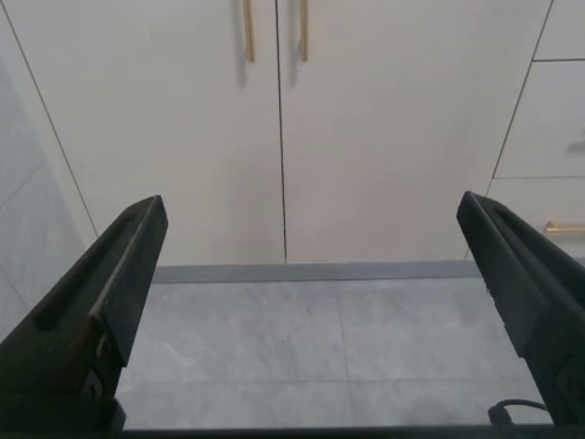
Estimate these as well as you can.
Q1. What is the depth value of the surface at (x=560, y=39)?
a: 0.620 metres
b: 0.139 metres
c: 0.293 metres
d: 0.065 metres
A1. a

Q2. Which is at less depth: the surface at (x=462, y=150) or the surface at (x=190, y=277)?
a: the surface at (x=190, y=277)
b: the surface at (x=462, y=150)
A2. b

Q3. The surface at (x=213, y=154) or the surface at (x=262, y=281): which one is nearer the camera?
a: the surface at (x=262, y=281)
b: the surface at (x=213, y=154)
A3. b

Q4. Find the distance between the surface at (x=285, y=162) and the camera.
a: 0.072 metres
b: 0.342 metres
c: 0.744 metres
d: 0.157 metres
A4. c

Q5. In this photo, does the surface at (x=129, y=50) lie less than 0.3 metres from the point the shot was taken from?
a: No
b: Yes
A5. a

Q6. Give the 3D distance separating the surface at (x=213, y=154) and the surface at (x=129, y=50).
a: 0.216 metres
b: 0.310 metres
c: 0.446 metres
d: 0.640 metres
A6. a

